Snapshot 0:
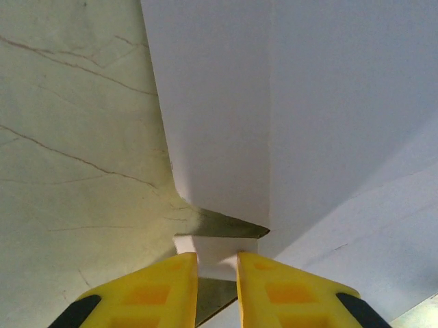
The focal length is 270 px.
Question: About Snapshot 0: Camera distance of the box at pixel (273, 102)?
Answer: Roughly 3.1 inches.

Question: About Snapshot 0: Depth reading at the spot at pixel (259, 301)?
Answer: I'd say 2.4 inches.

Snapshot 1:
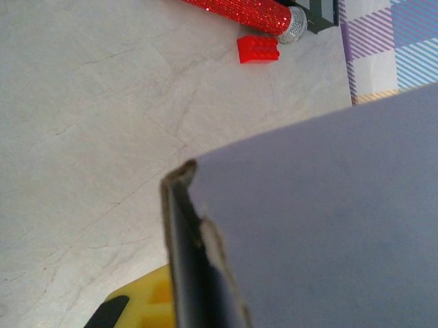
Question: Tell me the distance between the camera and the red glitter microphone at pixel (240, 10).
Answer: I'd estimate 12.5 inches.

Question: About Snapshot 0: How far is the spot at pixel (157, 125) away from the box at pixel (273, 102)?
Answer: Best guess: 1.4 inches.

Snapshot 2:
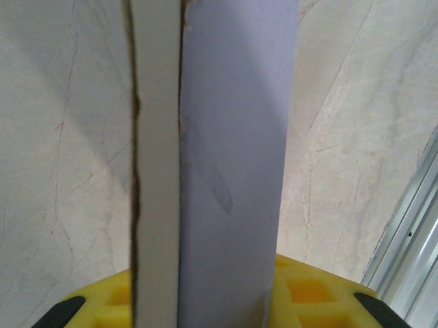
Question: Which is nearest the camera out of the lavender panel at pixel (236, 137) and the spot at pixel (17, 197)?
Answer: The lavender panel at pixel (236, 137) is nearer the lens.

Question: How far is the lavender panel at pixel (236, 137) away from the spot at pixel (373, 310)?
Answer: The distance is about 1.9 inches.

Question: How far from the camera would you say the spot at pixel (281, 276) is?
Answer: Around 2.8 inches.

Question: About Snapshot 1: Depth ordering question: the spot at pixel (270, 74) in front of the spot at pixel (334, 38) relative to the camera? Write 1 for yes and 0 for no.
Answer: 1

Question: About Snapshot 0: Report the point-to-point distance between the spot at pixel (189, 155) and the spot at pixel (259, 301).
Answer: It's about 1.7 inches.

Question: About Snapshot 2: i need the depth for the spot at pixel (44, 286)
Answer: About 7.5 inches.

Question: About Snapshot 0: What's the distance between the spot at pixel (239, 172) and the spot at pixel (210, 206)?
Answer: About 0.6 inches apart.

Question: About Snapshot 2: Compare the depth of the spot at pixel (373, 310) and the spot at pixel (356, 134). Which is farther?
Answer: The spot at pixel (356, 134).

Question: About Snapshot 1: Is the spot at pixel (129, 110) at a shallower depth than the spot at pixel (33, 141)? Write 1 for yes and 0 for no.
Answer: 0

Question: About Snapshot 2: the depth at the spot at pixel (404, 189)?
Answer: I'd say 8.3 inches.

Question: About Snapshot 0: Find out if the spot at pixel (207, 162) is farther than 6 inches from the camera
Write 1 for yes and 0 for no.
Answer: 0

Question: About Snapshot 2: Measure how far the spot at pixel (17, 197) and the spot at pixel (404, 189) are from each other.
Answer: Estimated: 11.3 inches.

